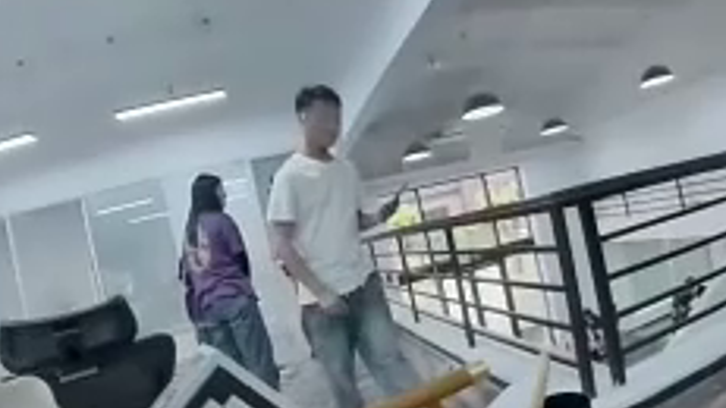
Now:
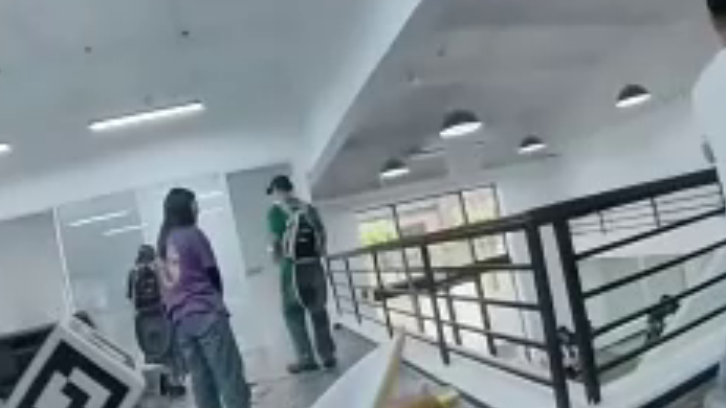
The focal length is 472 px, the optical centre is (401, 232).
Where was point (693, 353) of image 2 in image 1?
[718, 334]
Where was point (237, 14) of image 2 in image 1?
[257, 1]
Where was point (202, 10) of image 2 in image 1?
out of view
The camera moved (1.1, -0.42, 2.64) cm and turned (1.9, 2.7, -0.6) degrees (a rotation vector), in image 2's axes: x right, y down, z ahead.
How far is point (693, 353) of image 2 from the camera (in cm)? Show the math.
In image 1: (718, 334)
Lens distortion: too large to triangulate
Depth ≈ 223.3 cm
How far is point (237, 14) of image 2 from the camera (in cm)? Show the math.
In image 1: (257, 1)
Lens distortion: too large to triangulate
Depth ≈ 439.2 cm
